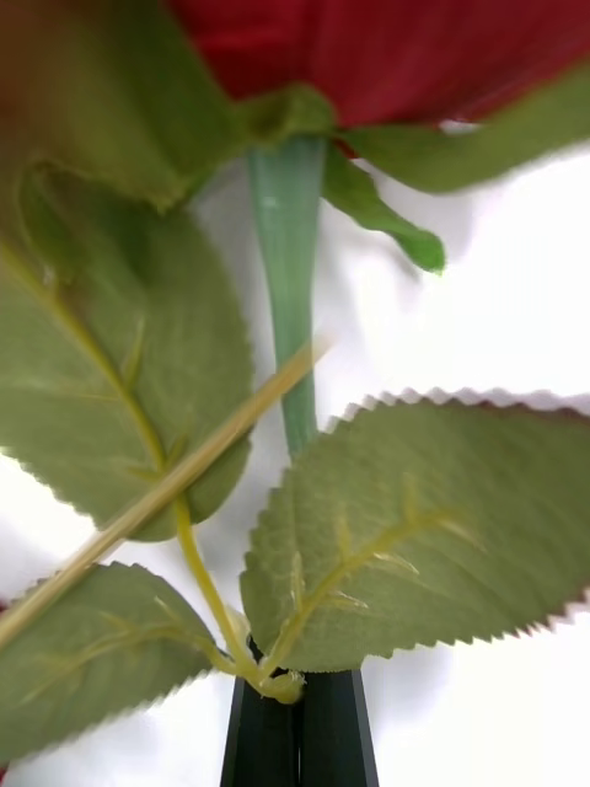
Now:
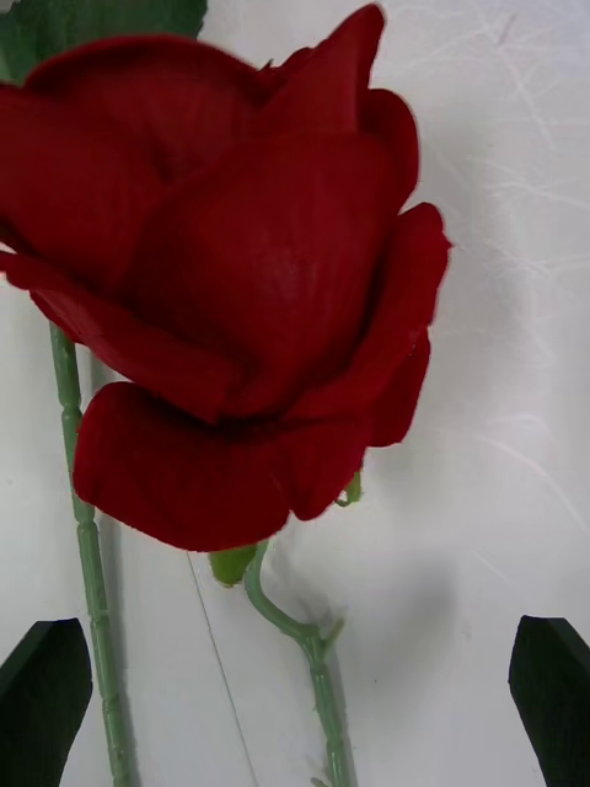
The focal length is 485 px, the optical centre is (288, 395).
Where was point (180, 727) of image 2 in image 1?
out of view
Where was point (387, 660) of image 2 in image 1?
out of view
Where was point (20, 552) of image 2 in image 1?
out of view
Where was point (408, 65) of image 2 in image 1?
out of view
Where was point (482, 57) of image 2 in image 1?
out of view
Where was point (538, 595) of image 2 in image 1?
out of view
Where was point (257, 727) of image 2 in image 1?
out of view
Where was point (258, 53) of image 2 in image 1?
out of view
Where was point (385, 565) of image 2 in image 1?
out of view
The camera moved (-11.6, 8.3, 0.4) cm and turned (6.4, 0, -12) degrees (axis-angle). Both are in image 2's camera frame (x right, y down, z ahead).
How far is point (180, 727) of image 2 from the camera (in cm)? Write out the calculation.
Match in image 1: out of view, so can't triangulate
Estimated depth ≈ 15.7 cm
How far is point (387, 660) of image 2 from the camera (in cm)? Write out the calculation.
Match in image 1: out of view, so can't triangulate
Estimated depth ≈ 14.1 cm
